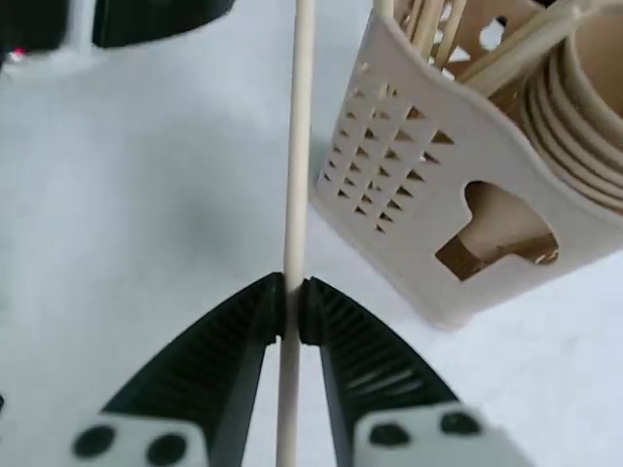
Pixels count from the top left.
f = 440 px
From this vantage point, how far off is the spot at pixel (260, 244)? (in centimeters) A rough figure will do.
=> It's about 30cm away.
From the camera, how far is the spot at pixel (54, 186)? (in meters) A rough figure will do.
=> It's roughly 0.29m from the lens.
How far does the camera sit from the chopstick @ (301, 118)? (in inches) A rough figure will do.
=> Approximately 6in.
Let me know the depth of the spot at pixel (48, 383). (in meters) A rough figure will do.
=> It's roughly 0.24m from the lens.
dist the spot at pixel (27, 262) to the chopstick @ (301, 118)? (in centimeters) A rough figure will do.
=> 22cm or so.
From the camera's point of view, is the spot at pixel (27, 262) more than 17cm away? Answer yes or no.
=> yes
